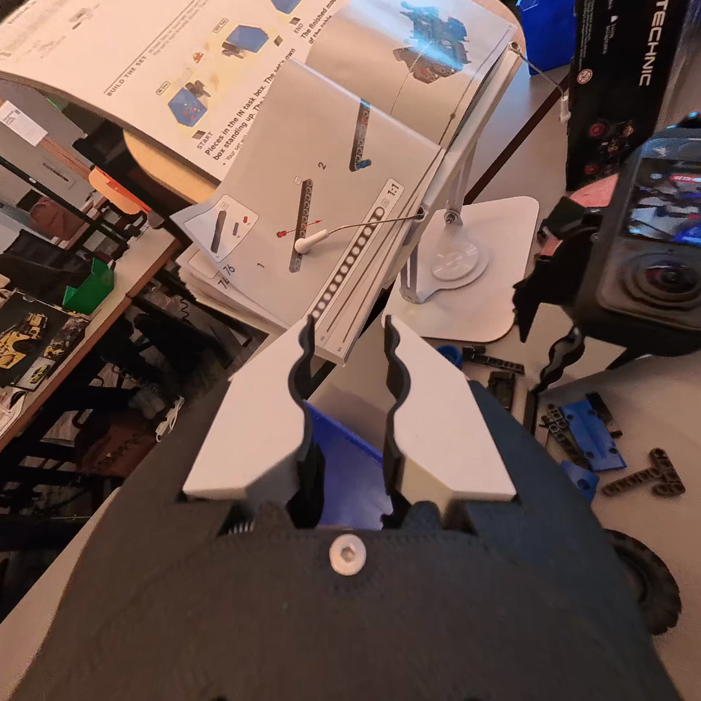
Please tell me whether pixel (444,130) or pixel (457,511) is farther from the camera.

pixel (444,130)

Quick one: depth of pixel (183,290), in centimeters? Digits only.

171.1

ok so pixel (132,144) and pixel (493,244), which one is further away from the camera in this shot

pixel (493,244)

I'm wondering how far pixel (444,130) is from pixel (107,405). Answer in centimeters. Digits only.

235.4

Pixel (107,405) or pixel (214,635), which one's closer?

pixel (214,635)

